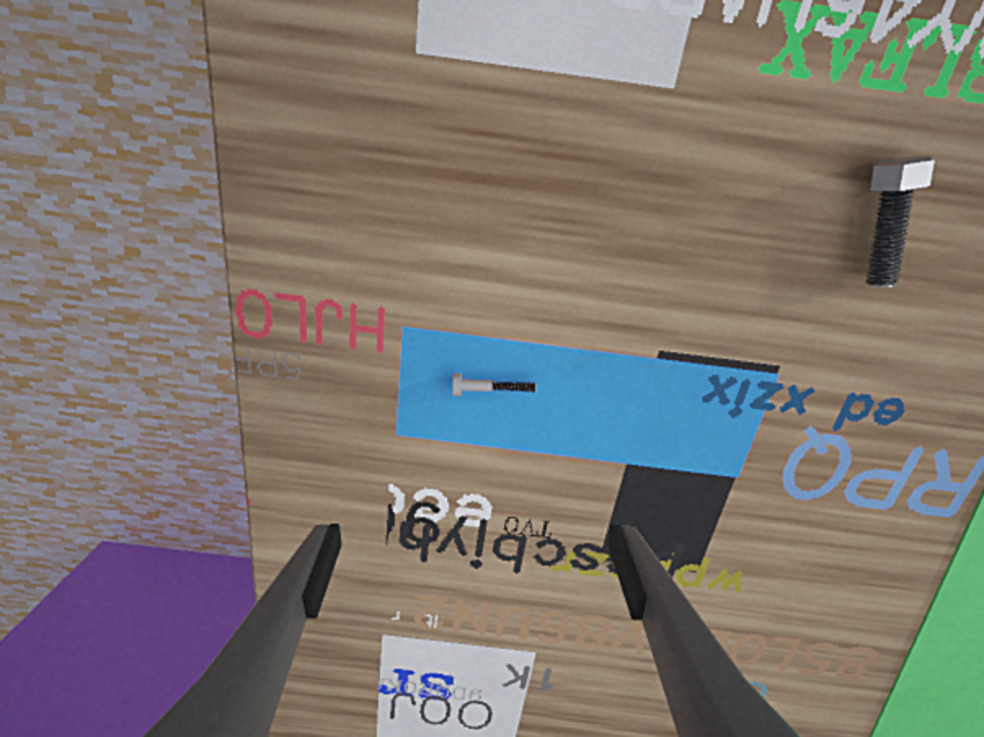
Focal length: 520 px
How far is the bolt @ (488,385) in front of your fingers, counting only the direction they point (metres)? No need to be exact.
It's 0.07 metres.
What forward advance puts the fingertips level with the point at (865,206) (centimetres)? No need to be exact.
Around 7 centimetres forward.
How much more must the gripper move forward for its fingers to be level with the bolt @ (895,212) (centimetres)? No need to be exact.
6 centimetres.
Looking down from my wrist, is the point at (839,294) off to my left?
No
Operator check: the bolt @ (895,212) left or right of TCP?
Pretty sure it's right.
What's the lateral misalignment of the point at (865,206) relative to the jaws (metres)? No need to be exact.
Something like 0.11 metres right.
